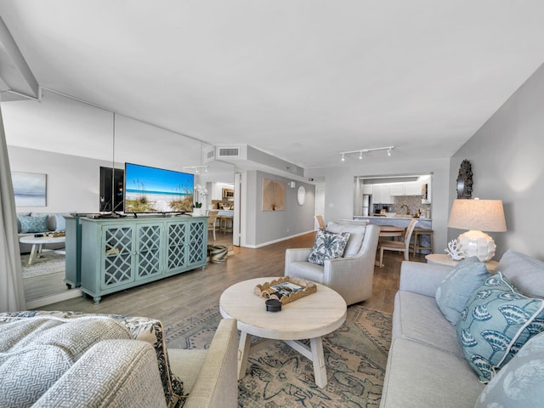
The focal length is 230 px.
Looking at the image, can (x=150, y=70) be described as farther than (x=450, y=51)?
Yes

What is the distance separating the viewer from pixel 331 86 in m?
2.24

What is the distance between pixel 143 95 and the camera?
248cm

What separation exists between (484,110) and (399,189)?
15.6 feet

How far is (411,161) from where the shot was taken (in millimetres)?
5613

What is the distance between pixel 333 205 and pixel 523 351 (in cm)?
604

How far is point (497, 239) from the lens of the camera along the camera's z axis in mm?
2570

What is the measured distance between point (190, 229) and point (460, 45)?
3653 millimetres

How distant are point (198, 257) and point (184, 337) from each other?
191cm

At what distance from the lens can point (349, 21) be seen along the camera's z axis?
1458 mm

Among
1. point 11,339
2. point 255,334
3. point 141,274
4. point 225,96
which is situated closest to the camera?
point 11,339

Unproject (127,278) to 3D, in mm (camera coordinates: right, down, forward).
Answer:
(-1777, 917, 2791)

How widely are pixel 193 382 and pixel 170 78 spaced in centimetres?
236

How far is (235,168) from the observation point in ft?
17.6

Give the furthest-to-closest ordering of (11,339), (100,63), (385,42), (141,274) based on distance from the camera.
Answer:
(141,274)
(100,63)
(385,42)
(11,339)

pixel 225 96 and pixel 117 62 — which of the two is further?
pixel 225 96

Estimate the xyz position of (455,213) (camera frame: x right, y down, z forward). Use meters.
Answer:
(1.80, 0.10, 2.22)

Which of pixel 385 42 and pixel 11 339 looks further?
pixel 385 42

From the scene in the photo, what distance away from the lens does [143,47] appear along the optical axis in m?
1.72

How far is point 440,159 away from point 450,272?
15.8 feet

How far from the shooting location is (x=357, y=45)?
5.49 ft

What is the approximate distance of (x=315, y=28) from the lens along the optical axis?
4.99ft

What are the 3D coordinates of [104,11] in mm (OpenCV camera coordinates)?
(-1039, -1198, 1408)
